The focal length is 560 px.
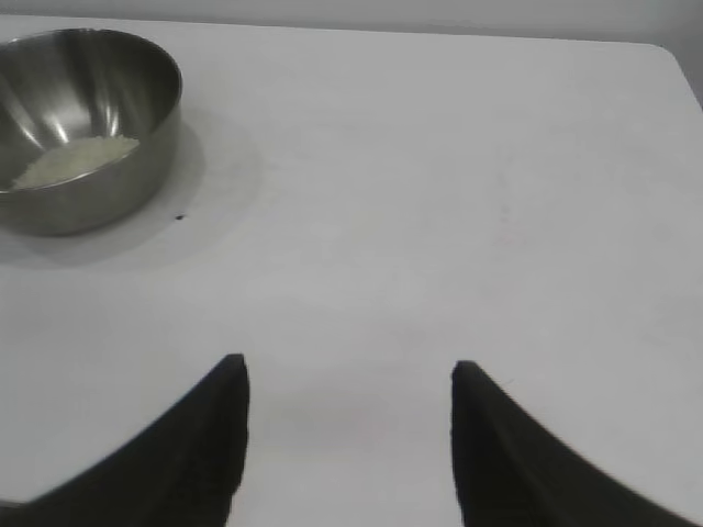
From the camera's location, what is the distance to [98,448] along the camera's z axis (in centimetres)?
31.9

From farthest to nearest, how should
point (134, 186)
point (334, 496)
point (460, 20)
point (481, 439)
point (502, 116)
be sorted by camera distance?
point (460, 20) > point (502, 116) > point (134, 186) > point (334, 496) > point (481, 439)

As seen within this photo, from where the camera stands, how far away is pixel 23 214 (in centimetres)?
36.4

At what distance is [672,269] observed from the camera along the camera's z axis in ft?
1.294

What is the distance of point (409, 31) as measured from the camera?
1.979 ft

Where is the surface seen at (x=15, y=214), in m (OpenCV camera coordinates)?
(-0.216, -0.023, 0.363)

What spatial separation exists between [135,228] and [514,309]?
0.910 ft

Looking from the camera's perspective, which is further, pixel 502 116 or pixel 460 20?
pixel 460 20

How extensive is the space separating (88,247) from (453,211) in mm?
269

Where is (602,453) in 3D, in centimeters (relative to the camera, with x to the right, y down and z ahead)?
(13.8, 11.3, 31.7)

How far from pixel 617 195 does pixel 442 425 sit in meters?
0.234

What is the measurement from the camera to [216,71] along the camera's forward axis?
548 mm

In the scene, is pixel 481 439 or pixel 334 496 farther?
pixel 334 496

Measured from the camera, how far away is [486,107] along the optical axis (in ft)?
1.674

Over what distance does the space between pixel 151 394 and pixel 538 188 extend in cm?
31.6

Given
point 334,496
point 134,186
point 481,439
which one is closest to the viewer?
point 481,439

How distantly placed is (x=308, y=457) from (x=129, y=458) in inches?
9.96

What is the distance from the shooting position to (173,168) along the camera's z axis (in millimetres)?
459

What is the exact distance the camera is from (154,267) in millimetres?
397

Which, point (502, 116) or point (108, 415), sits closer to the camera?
point (108, 415)

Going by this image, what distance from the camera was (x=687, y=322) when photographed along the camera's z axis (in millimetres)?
369

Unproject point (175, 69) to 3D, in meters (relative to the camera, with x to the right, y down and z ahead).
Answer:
(-0.132, -0.133, 0.416)

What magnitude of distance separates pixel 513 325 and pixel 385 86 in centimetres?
27.3
